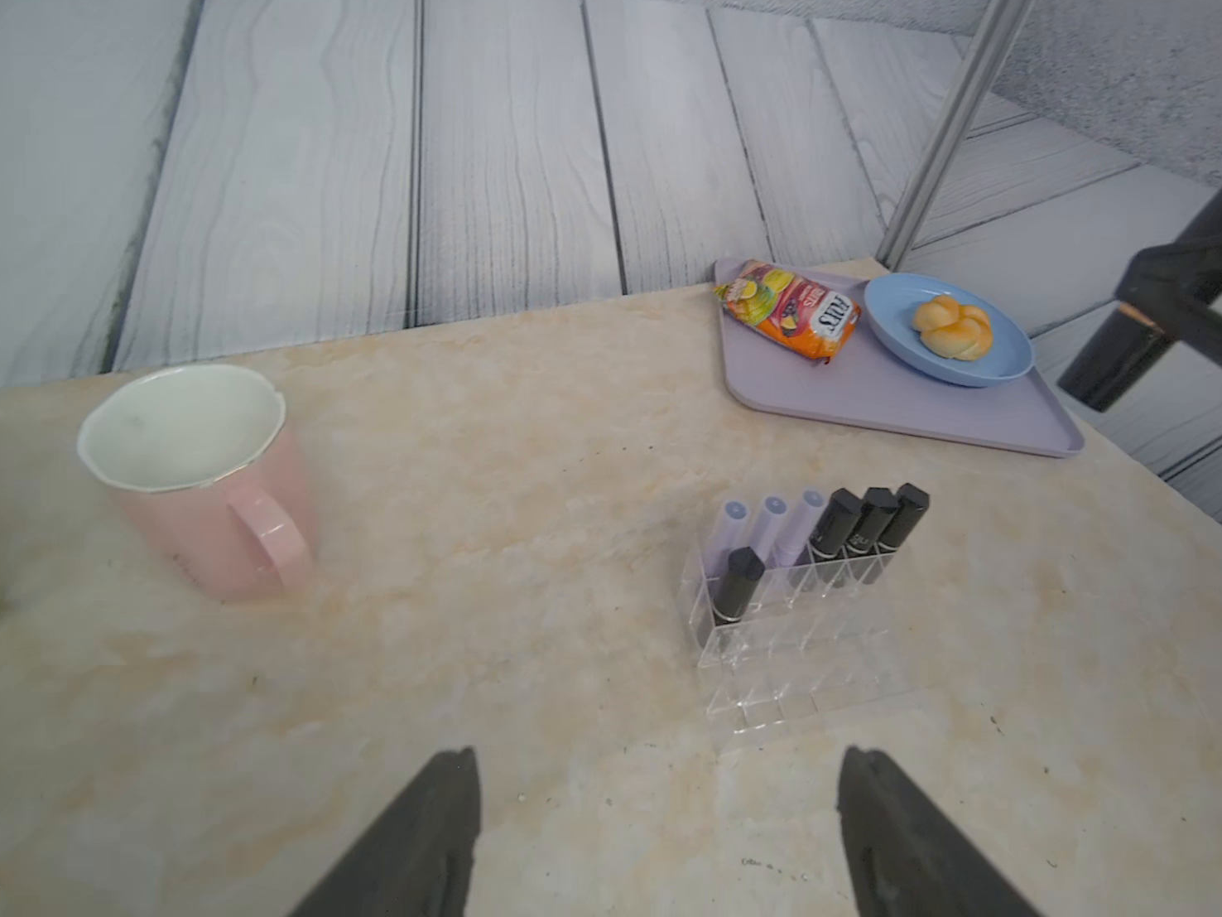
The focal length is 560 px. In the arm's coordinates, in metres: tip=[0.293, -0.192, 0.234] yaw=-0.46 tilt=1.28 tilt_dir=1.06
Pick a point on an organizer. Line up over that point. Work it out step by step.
Organizer: at (776, 680)
Where the gripper would land: below the image
Error right in the image ≈ 0.123 m
Error up in the image ≈ 0.123 m
Image right, in the arm's axes = (cos(yaw), sin(yaw)) = (cos(-0.46), sin(-0.46)) = (0.896, -0.444)
Image up, in the arm's axes = (-sin(yaw), cos(yaw)) = (0.444, 0.896)
Move = error right × image right + error up × image up = 0.123 × (0.896, -0.444) + 0.123 × (0.444, 0.896) = (0.165, 0.056) m
Goal = tip + move = (0.293, -0.192) + (0.165, 0.056) = (0.458, -0.136) m
Length of the move = √(0.165² + 0.056²) = 0.174 m
Lined up before the move (within 0.02 m)? 0.174 ≥ 0.02, so no
